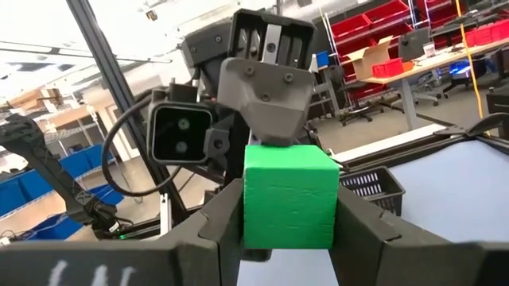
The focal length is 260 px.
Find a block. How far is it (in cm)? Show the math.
Pixel: (290, 173)
Edges: (244, 197), (336, 197)
Size in the image = 336 - 244 = 92 px
Real size ≈ 3.0 cm
Distance from the camera = focal length · real size / size in the image = 260 · 3.0 / 92 = 8.5 cm
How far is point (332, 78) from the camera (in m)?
3.620
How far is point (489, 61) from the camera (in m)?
3.072
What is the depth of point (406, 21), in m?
3.624
